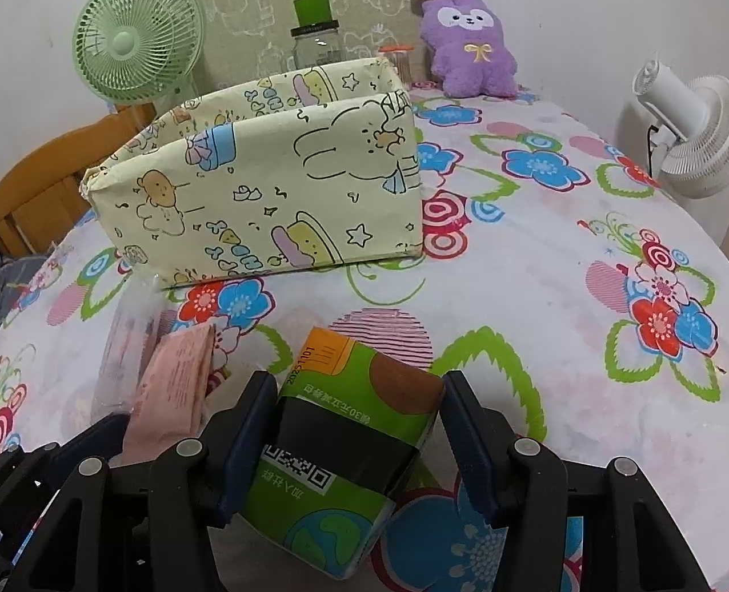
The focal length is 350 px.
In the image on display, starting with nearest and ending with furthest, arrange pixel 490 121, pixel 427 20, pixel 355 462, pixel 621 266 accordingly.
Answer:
pixel 355 462, pixel 621 266, pixel 490 121, pixel 427 20

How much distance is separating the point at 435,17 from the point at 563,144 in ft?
1.030

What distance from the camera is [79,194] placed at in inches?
25.45

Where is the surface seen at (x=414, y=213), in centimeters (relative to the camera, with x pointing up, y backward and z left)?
(4.3, -17.8, -2.6)

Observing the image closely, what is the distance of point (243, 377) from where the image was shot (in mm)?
159

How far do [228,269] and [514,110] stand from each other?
404 mm

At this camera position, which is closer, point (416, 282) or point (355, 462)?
point (355, 462)

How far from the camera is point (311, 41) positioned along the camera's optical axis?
1.284 ft

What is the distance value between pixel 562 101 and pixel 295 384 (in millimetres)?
750

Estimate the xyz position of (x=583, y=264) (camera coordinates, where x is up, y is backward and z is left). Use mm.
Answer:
(18, -178, -129)

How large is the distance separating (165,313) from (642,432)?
270 millimetres

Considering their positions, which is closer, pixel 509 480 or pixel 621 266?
pixel 509 480

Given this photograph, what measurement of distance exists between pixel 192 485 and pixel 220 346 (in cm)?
12.2

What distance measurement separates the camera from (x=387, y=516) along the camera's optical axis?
0.297 feet

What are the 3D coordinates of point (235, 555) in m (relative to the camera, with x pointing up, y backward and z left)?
(-0.099, -0.100, 0.048)

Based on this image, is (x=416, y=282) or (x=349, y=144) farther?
(x=416, y=282)

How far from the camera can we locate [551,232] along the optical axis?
202mm

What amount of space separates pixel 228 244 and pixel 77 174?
80.6cm

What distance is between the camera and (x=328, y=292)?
0.194 m

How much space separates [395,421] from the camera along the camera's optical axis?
0.325ft

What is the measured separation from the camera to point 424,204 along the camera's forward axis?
0.792ft

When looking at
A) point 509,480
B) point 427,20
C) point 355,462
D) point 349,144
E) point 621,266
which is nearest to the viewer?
point 509,480

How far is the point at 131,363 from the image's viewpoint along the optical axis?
6.15 inches
